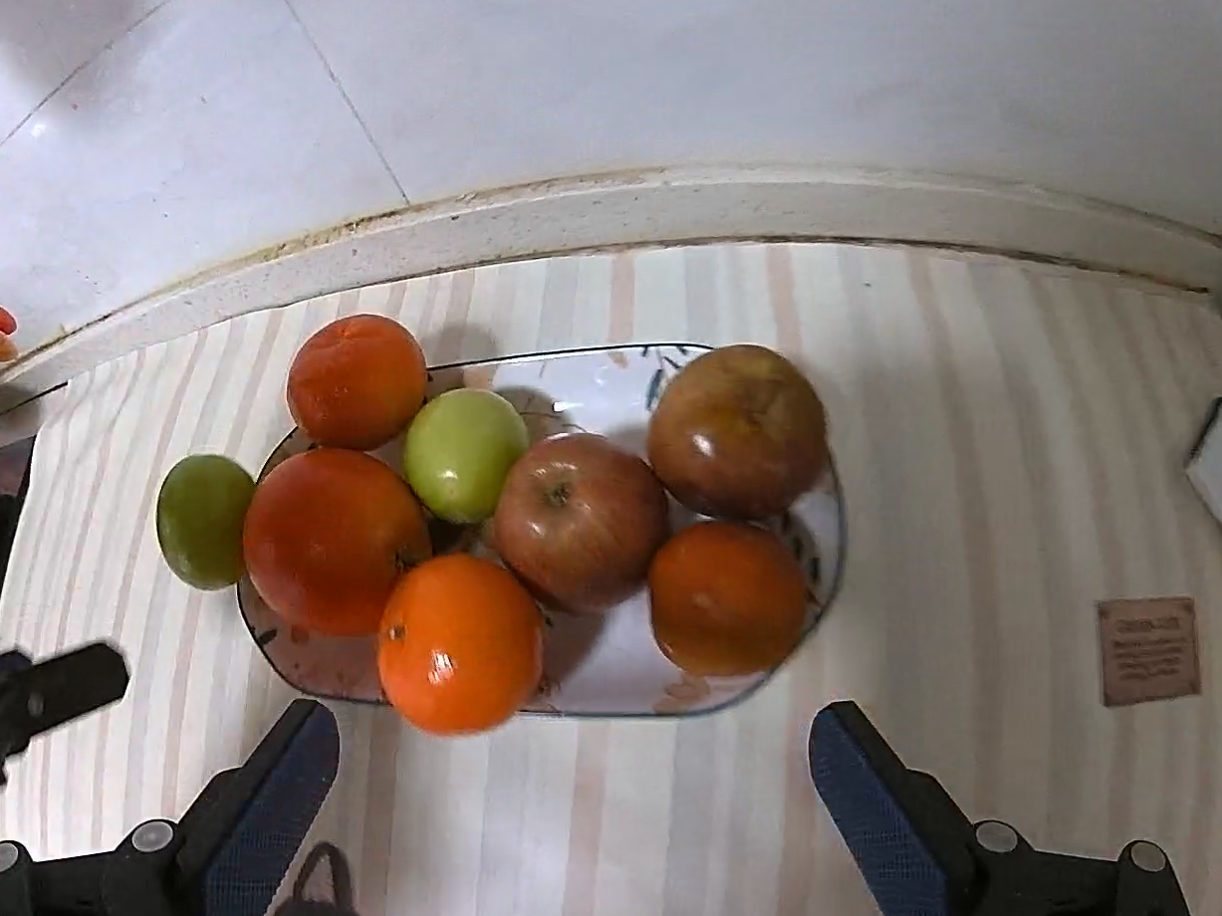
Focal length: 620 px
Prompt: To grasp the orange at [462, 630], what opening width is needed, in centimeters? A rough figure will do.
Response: 6

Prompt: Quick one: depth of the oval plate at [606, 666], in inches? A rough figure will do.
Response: 9

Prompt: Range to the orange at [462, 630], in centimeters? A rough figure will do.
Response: 19

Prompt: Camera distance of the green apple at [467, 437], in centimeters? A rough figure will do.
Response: 23

